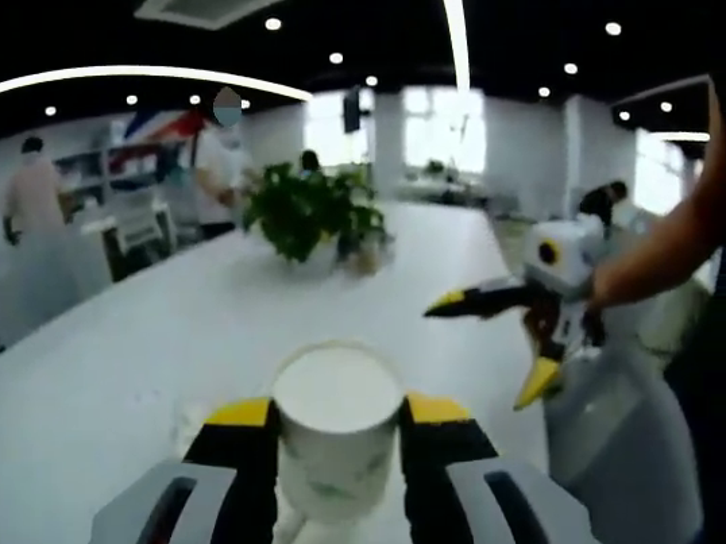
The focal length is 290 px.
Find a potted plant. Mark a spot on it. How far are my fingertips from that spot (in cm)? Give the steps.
Where the fingertips would meet: at (324, 387), depth ≈ 12.4 cm
Potted plant: at (315, 213), depth ≈ 69.0 cm
Forward = object depth - fingertip depth = 69.0 - 12.4 = 56.6 cm
Right of the fingertips ≈ -3.5 cm
Down from the fingertips ≈ -20.1 cm
Total distance = √(forward² + right² + down²) = √(56.6² + (-3.5)² + (-20.1)²) = 60.2 cm
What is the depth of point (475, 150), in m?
4.29
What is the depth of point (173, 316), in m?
0.62
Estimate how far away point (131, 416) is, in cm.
33.5
